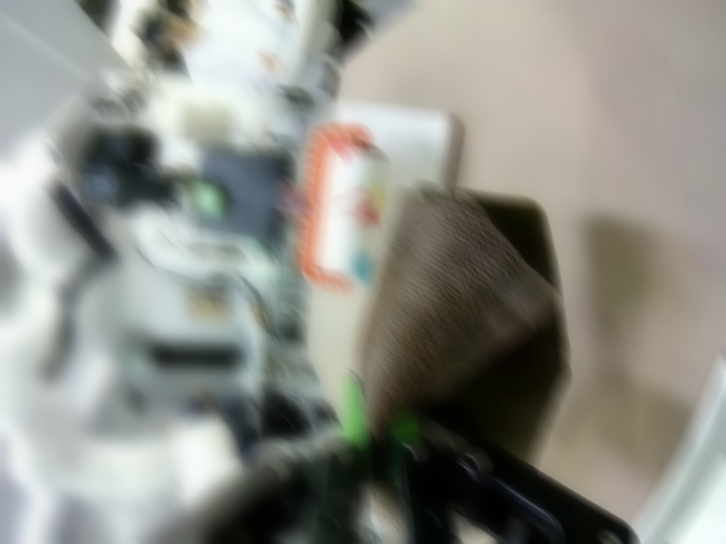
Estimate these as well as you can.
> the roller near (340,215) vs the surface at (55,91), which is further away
the surface at (55,91)
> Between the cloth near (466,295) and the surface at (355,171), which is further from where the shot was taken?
the surface at (355,171)
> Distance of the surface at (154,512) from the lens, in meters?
approximately 2.850 meters
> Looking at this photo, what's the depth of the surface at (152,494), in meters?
approximately 0.586 meters
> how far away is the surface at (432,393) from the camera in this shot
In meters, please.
approximately 0.117 meters
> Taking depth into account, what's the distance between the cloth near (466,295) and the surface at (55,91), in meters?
approximately 3.715 meters
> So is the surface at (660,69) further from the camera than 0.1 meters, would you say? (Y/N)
Y
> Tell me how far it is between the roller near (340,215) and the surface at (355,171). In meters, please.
approximately 0.037 meters
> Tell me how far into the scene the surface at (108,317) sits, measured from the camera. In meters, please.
approximately 4.728 meters
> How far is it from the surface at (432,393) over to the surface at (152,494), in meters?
approximately 0.696 meters
